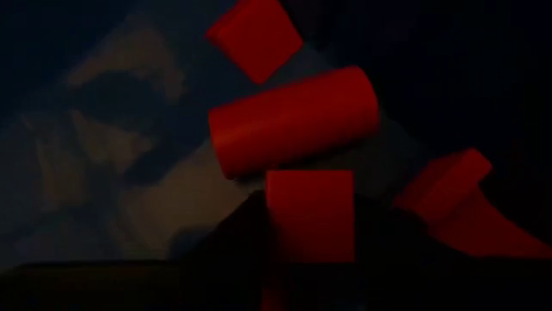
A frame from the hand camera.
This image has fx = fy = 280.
- viewer distance to pixel 309,83: 11.2cm
- viewer distance to pixel 297,126: 10.7cm
- viewer distance to pixel 87,119: 13.6cm
- viewer distance to pixel 103,282: 3.6cm
